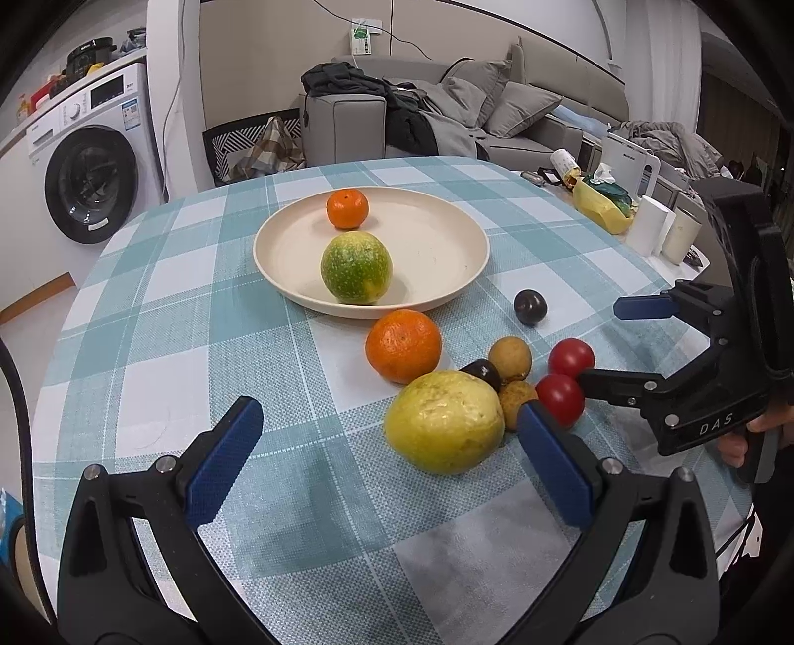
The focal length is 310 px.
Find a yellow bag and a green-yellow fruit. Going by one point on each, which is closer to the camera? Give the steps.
Yellow bag: pixel (588, 200), depth ≈ 55.0 cm
Green-yellow fruit: pixel (357, 263), depth ≈ 18.3 cm
Compare the depths: 18.3 < 55.0
Closer: green-yellow fruit
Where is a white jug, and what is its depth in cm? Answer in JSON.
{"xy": [627, 160], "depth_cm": 57.6}
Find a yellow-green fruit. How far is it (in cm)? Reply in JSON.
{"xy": [445, 421], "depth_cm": 11.0}
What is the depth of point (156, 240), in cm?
29.3
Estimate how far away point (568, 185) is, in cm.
69.5
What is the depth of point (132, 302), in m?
0.212
